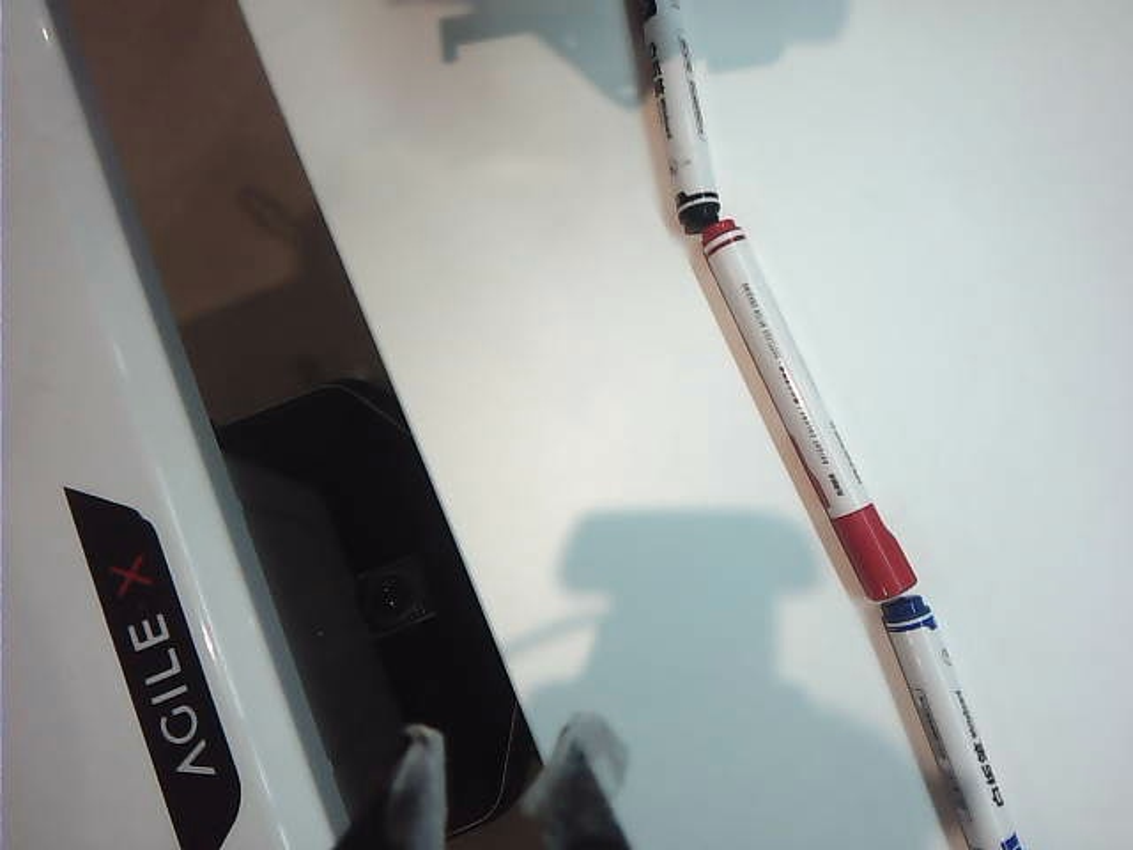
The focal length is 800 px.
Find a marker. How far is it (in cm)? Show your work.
Position in the image: (907, 615)
Edge pixels: (928, 735), (972, 718)
Span in the image = sqrt((972 - 928)^2 + (735 - 718)^2) = 47 px
Physical span: about 1.6 cm
Depth = focal length * physical span / span in the image = 800 * 1.6 / 47 = 27.2 cm
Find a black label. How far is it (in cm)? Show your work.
Position in the image: (199, 780)
Edge pixels: (124, 674), (195, 651)
Span in the image = sqrt((195 - 124)^2 + (674 - 651)^2) = 75 px
Physical span: about 2.7 cm
Depth = focal length * physical span / span in the image = 800 * 2.7 / 75 = 28.8 cm
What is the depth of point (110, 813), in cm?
28.3
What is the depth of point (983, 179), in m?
0.306
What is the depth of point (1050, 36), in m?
0.312
